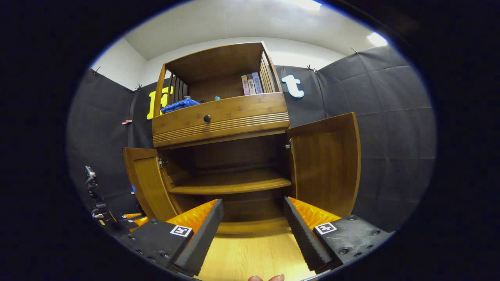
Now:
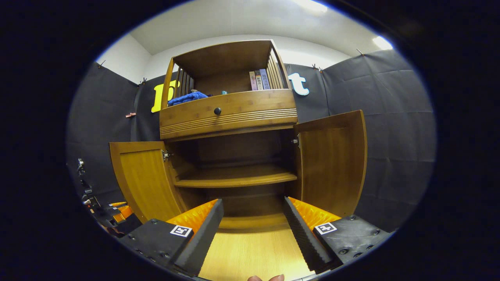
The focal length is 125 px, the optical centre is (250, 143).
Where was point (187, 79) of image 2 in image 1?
[180, 85]
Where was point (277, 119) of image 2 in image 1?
[268, 124]
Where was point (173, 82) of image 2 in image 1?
[166, 88]
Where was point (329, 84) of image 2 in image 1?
[324, 85]
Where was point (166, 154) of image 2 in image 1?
[160, 162]
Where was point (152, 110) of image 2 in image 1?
[147, 117]
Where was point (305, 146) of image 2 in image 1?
[297, 152]
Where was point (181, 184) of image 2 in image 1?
[176, 191]
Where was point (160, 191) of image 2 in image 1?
[155, 198]
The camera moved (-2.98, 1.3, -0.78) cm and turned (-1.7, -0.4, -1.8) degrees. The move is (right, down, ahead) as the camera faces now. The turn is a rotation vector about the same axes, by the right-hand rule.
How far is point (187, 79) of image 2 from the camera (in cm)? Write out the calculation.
In image 1: (180, 85)
Lens distortion: too large to triangulate
Estimated depth ~ 66.1 cm
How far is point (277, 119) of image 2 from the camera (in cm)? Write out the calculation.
In image 1: (268, 124)
Lens distortion: small
With the camera's turn undone = (268, 124) rotated by (1.7, 0.4, 1.8) degrees = (270, 121)
Disparity in x = 270 - 277 = -7 px, too small to triangulate
Estimated depth ~ 43.3 cm
